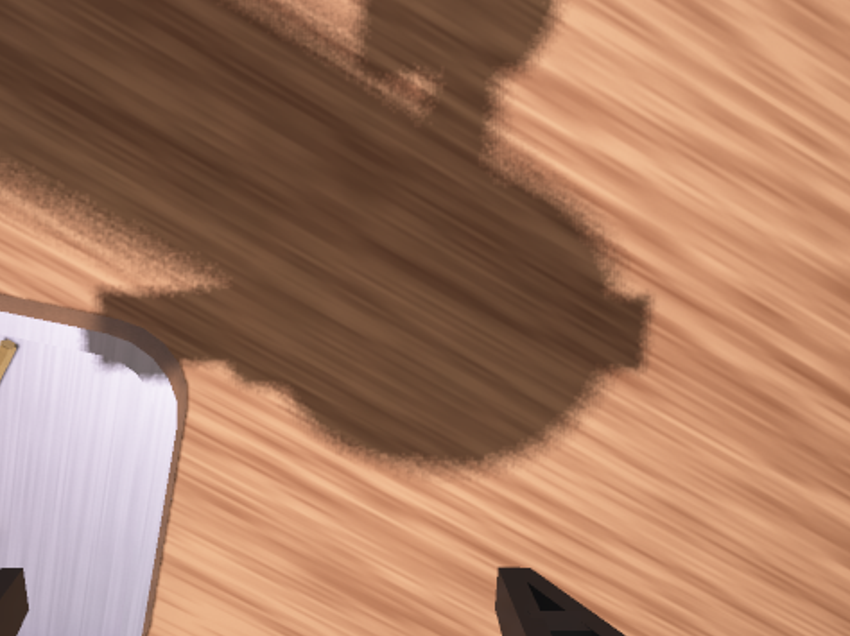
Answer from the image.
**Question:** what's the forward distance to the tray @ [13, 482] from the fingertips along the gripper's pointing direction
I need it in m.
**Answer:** Around 0.096 metres to go.

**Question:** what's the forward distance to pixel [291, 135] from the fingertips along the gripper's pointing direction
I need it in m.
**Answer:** Around 0.097 metres to go.

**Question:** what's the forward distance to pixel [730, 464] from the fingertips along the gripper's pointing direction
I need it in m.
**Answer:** Around 0.090 metres to go.

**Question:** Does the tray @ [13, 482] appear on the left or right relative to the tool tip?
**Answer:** Should be left.

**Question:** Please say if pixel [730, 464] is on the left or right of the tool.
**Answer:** Going by the photo, right.

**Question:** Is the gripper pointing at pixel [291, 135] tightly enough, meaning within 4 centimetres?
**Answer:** Nope

